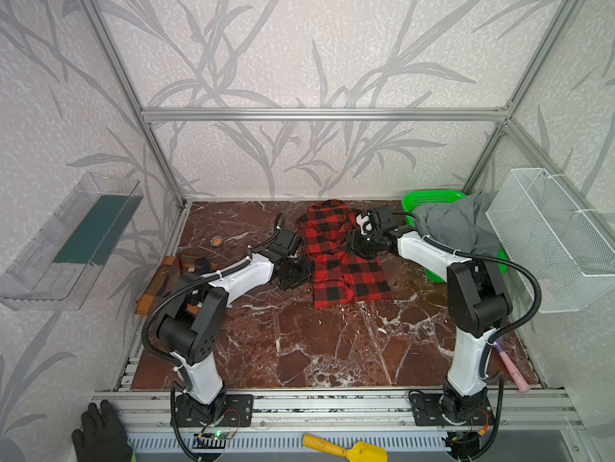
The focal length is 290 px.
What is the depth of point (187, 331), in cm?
48.2
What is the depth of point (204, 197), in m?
1.288
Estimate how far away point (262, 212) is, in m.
1.216
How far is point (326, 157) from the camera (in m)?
1.139
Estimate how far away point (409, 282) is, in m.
1.003
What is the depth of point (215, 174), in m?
1.193
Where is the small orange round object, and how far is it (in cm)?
(215, 241), 110.6 cm
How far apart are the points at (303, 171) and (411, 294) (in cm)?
61.4
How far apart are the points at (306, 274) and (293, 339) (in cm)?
21.1
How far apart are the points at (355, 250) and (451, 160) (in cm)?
59.4
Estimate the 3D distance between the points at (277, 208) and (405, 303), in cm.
61.5
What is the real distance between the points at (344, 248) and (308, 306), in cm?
22.5
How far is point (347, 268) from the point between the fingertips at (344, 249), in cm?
6.5
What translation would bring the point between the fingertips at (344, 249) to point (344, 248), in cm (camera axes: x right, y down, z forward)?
-0.8, -0.8, -7.8
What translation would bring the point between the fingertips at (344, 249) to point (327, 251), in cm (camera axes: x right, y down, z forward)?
-5.2, 1.5, 6.0
